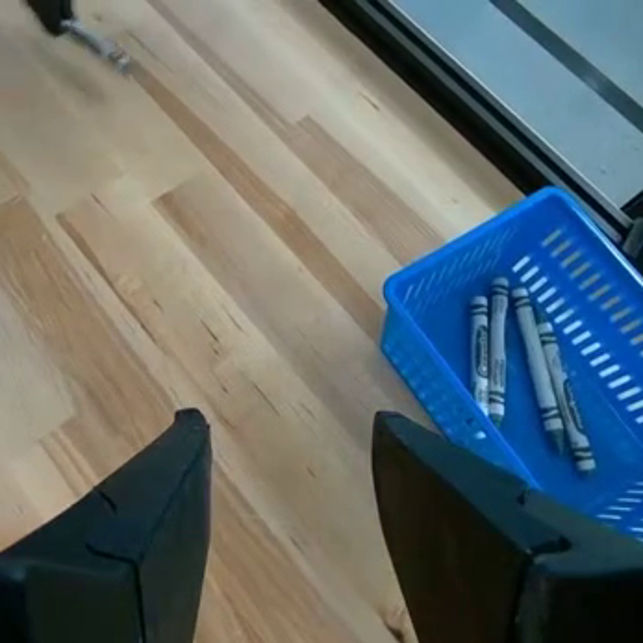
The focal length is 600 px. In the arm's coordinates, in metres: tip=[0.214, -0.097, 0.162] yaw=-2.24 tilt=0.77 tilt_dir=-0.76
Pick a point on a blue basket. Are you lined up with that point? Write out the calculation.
Blue basket: at (605, 371)
Where the gripper would land if it went straight down: (237, 527)
Gap right in the picture ≈ 0.190 m
Gap up in the picture ≈ 0.078 m
Picture right, in the arm's axes = (cos(yaw), sin(yaw)) = (cos(-2.24), sin(-2.24)) = (-0.620, -0.784)
Picture up, in the arm's axes = (-sin(yaw), cos(yaw)) = (0.784, -0.620)
Move = gap right * picture right + gap up * picture up = 0.190 * (-0.620, -0.784) + 0.078 * (0.784, -0.620) = (-0.057, -0.197) m
Target = tip + move = (0.214, -0.097) + (-0.057, -0.197) = (0.157, -0.294) m
Length of the move = sqrt((-0.057)^2 + (-0.197)^2) = 0.205 m
Lined up (within 0.02 m)? 0.205 >= 0.02, so no
